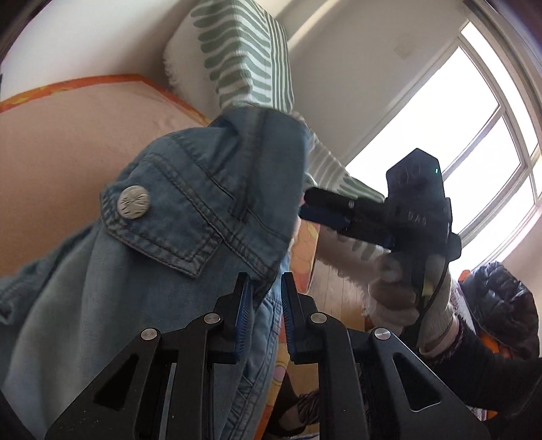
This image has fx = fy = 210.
[request] Which one's nearer, pixel x=234, y=66 or pixel x=334, y=114?
[reply] Pixel x=234, y=66
[request] the camera and pixel x=191, y=312 more than 300 mm apart? Reply YES or NO.
[reply] NO
[request] What's the distance from my viewpoint to pixel x=187, y=199? In millimeters, please.
[reply] 129 mm
[request] how far is it pixel x=334, y=114 to pixel x=235, y=347
In millimeters, please.
[reply] 1276 mm
[request] How much more distant from the viewpoint is pixel x=418, y=80 than pixel x=235, y=347? In millimeters, please.
[reply] 688 mm
